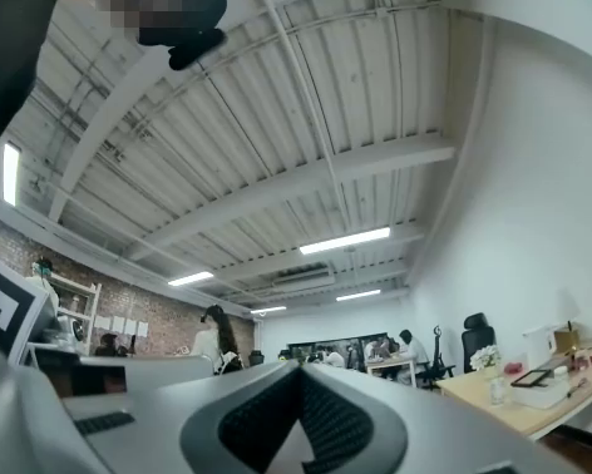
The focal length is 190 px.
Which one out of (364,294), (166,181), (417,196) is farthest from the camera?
(364,294)

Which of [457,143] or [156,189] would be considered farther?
[156,189]

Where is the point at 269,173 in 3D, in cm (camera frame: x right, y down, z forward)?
(-33.0, -77.9, 230.5)

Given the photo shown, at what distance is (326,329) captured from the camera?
188.99 inches

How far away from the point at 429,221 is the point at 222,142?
126.17 inches

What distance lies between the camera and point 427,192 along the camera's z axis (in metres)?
2.622

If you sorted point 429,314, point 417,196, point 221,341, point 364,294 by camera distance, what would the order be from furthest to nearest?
1. point 364,294
2. point 429,314
3. point 417,196
4. point 221,341

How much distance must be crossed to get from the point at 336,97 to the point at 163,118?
66.83 inches

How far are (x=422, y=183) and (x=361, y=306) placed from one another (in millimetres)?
3652

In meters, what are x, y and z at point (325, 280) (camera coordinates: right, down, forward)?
(0.696, 1.014, 4.344)

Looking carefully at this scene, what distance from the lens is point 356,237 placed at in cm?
243.3

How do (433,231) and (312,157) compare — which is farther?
(433,231)

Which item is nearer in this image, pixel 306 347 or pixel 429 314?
pixel 429 314

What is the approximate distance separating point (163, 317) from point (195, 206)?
315.5cm

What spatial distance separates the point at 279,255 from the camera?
3.927 meters

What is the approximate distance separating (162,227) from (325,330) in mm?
4571

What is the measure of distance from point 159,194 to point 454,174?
3.823 metres

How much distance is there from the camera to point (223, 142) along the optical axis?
75.94 inches

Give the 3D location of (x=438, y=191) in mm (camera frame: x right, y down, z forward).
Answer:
(1982, -704, 2291)

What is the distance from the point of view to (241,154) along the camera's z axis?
2.082m

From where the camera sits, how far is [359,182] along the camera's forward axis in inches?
97.66

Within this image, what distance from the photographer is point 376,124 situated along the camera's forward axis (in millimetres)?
1829

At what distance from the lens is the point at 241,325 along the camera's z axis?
5112mm
